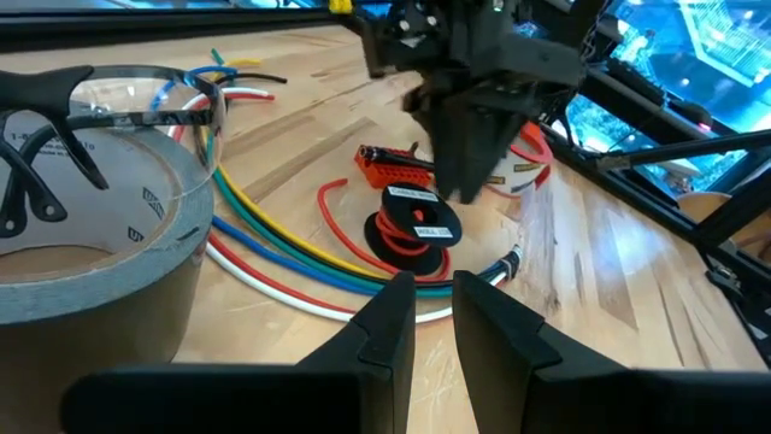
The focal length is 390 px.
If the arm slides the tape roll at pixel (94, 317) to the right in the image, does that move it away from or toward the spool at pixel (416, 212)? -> Toward.
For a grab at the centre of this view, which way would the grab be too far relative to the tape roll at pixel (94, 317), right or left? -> Right.
